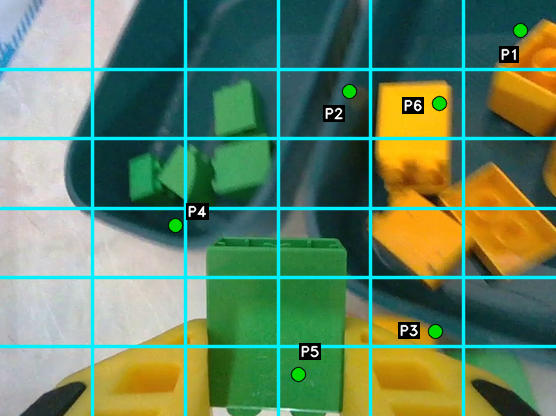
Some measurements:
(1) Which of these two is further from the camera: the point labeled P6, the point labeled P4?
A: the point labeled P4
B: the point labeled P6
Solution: A
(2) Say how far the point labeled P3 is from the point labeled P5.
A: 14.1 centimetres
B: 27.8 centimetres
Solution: A
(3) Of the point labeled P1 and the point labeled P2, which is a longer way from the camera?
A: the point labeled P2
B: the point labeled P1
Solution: B
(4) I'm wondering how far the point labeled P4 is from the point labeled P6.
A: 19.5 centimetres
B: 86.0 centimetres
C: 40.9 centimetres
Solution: A
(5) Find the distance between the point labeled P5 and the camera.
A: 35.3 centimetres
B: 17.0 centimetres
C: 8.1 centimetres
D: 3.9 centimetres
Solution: C
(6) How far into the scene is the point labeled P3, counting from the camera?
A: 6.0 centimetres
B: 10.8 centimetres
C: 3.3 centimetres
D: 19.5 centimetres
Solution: D
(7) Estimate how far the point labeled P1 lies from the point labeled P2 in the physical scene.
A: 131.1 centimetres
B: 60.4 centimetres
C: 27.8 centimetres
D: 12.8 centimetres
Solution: D
